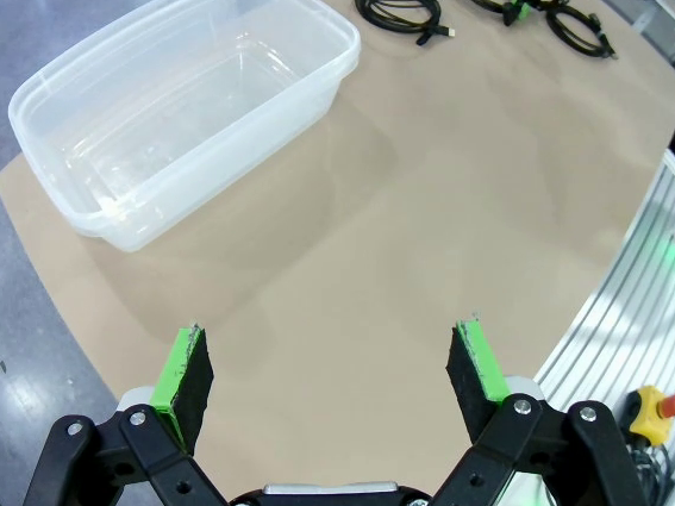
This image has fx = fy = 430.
Report the point-to-point distance between the surface at <260, 87> and the surface at <156, 24>.
=> approximately 0.149 meters
What's the camera depth reading for the surface at <561, 257>?
=> approximately 0.479 meters
Which one's nearer, the surface at <156, 24> or the surface at <493, 12>?
=> the surface at <156, 24>
